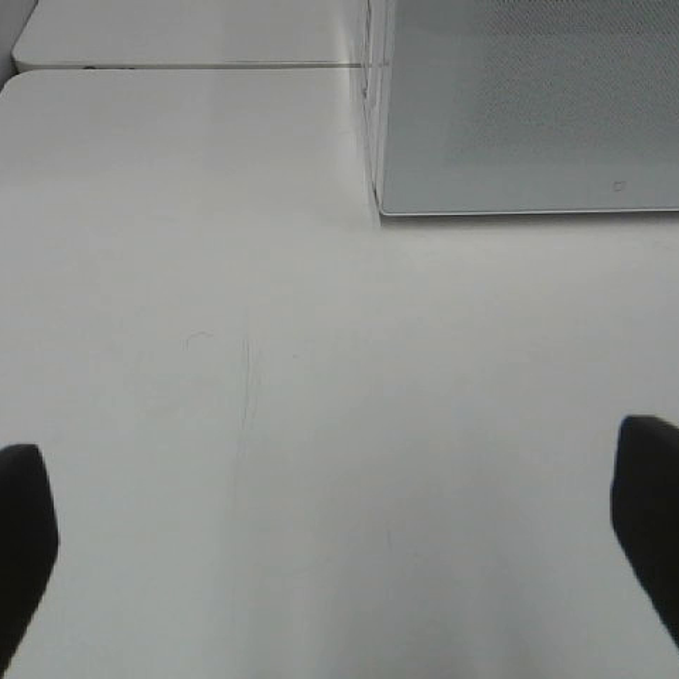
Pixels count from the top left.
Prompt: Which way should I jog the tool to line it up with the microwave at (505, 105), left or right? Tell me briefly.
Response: Relative to the end effector, the microwave at (505, 105) falls on the right.

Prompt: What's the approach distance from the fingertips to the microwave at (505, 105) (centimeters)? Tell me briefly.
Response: Looking down the gripper's axis, the fingertips are behind the microwave at (505, 105) by 37.2 centimeters.

